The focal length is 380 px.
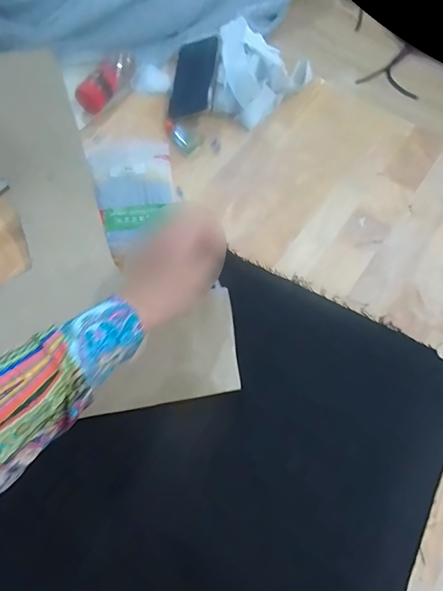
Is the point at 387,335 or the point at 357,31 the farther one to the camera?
the point at 357,31

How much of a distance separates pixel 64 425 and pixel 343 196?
439 millimetres

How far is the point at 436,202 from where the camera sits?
0.535m

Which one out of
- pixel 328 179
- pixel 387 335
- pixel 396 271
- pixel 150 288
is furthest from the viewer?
pixel 328 179

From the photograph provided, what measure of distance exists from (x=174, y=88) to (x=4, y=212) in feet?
1.012

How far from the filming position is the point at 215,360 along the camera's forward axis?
38.6 centimetres

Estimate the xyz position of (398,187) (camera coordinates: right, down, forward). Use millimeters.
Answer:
(251, -153, 541)

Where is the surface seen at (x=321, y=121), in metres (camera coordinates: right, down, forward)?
(0.152, -0.264, 0.579)

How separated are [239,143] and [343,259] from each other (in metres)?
0.230

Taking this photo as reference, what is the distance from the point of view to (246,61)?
548 mm

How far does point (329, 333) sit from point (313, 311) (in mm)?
30

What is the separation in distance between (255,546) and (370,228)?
393 mm

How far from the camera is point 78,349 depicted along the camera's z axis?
307 millimetres

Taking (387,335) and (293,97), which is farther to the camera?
(293,97)

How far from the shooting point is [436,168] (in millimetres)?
558

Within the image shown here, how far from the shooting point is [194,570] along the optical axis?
0.345m

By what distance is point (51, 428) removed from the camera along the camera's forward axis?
0.310 meters

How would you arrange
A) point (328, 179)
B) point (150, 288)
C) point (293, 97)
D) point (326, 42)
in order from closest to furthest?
1. point (150, 288)
2. point (328, 179)
3. point (293, 97)
4. point (326, 42)

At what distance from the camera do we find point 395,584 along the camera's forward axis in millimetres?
345

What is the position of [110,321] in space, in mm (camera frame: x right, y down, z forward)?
(-94, 22, 322)

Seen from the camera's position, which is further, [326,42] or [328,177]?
[326,42]

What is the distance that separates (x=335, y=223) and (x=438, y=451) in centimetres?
29.1

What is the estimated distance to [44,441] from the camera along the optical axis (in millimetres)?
312
